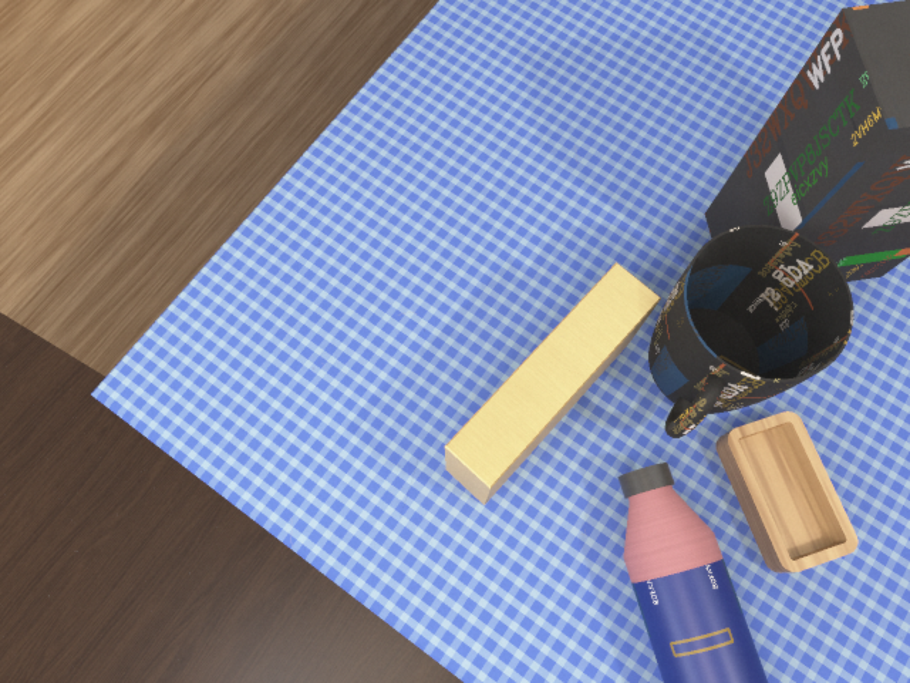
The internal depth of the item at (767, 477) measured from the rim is 1.5 cm.
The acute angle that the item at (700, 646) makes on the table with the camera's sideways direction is 75 degrees.
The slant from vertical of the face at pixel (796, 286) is 2 degrees.
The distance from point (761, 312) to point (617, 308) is 11.6 cm.
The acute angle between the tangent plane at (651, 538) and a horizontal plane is 41 degrees.
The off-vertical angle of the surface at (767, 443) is 90 degrees.
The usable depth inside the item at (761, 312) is 10.3 cm.
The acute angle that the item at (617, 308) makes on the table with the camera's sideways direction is 47 degrees.
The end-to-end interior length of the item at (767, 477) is 7.4 cm.
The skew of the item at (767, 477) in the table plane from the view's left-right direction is 72 degrees.
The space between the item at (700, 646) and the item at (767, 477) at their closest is 3.3 cm.
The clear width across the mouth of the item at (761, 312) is 8.4 cm.
